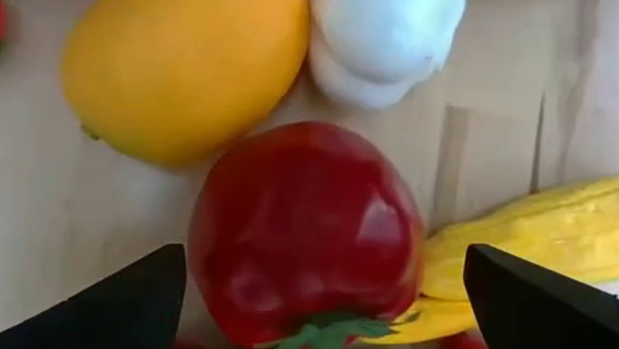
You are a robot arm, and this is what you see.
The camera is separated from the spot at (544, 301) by 82 millimeters.
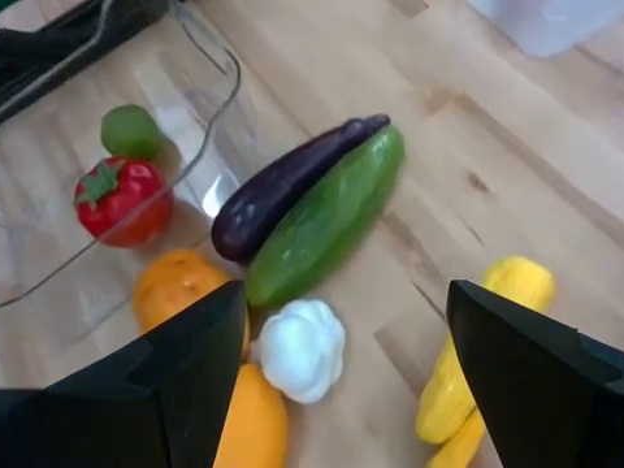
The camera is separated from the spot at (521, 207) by 292 millimeters.
